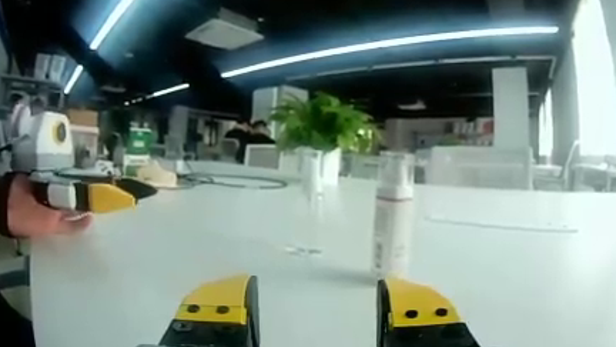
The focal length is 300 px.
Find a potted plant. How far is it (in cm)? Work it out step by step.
Position in the image: (322, 123)
Opposite edges: (286, 100), (346, 149)
Size in pixels = sqrt((346 - 286)^2 + (149 - 100)^2) = 77 px
Physical size: about 25.0 cm
Distance from the camera = focal length * physical size / size in pixels = 300 * 25.0 / 77 = 97.4 cm
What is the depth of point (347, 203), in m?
0.70
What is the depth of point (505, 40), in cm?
379.7
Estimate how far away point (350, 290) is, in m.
0.24
